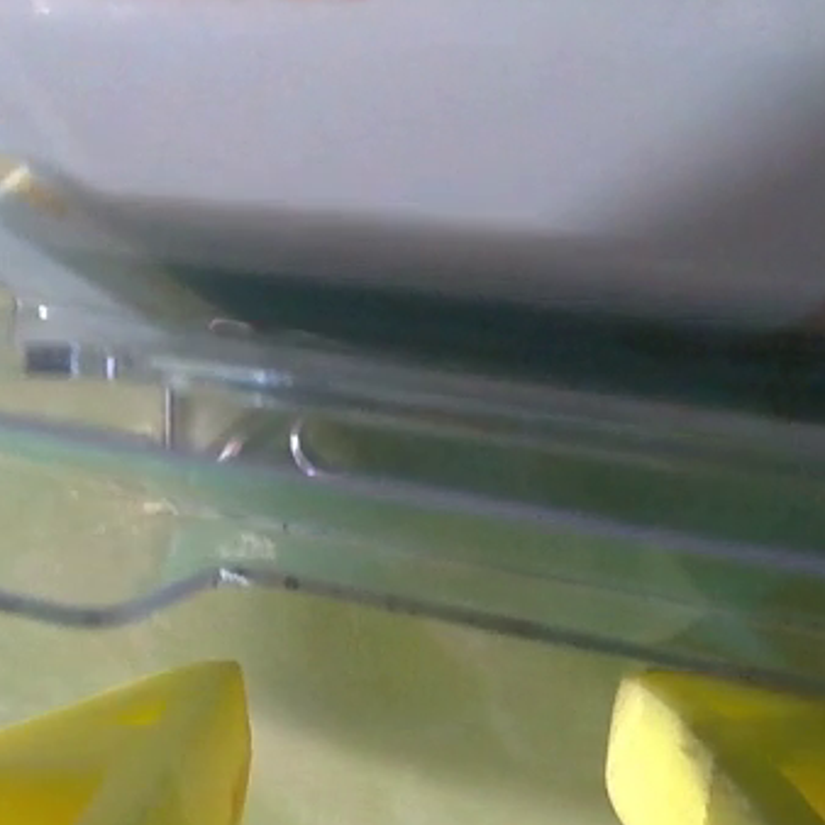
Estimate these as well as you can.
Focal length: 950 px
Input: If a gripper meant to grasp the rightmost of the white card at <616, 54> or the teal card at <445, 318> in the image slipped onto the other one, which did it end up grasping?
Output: The teal card
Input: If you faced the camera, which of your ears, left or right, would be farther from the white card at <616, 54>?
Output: Right
